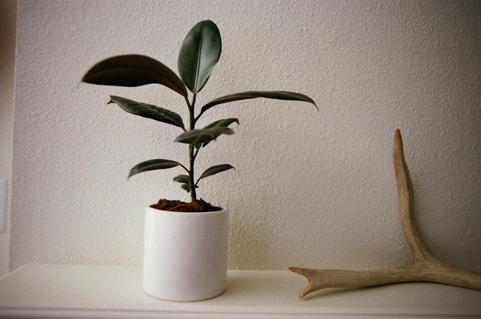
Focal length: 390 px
(1) Please tell me the depth of the white planter as seen from the camera.
(A) 318mm (B) 2236mm (C) 610mm (D) 1167mm
Solution: C
(2) Could you tell me how far apart pixel (x=199, y=251) and the rubber plant @ (x=189, y=80) really are?
(A) 281mm (B) 547mm
Solution: A
(3) What's the distance between the potted plant @ (x=180, y=222) and the white planter @ (x=185, y=254)?
(A) 17mm (B) 10mm (C) 50mm (D) 29mm
Solution: C
(4) 390mm: is the green leaf @ (x=258, y=95) farther than that from the camera?
(A) No (B) Yes
Solution: B
(5) Please compute the straight-line distance between the green leaf @ (x=258, y=95) and the thin green stem @ (x=192, y=148).
(A) 145mm (B) 248mm
Solution: A
(6) Tell me how far it is between pixel (x=302, y=228) and pixel (x=218, y=246).
(A) 974mm (B) 117mm (C) 237mm (D) 480mm
Solution: C
(7) In this picture, how far from the camera is pixel (x=199, y=251)?
(A) 348mm (B) 1086mm (C) 197mm (D) 615mm
Solution: D
(8) Work out how far the potted plant @ (x=180, y=222) is from the camera's viewpoint.
(A) 433mm (B) 609mm (C) 1208mm (D) 858mm
Solution: B
